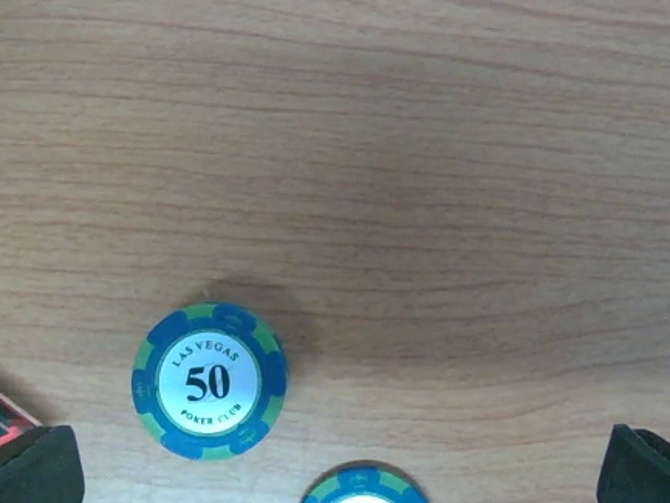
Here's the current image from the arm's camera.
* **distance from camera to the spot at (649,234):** 169 millimeters.
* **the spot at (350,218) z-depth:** 170 millimeters.
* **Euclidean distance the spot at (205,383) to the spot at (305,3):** 110 millimeters.
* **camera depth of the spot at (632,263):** 168 millimeters.
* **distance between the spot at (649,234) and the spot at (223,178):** 120 millimeters.
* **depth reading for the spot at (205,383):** 155 millimeters.
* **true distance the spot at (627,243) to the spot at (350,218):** 78 millimeters.
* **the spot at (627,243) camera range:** 168 millimeters.
